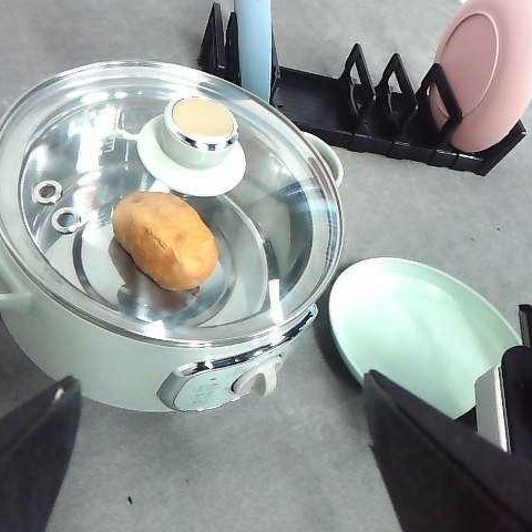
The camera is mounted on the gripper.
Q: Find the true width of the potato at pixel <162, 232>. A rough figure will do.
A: 6 cm.
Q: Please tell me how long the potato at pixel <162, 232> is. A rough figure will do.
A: 9 cm.
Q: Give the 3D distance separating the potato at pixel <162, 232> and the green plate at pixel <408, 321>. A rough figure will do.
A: 29 cm.
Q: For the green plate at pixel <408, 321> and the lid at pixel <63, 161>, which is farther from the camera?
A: The green plate.
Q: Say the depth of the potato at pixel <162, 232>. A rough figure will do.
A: 37 cm.
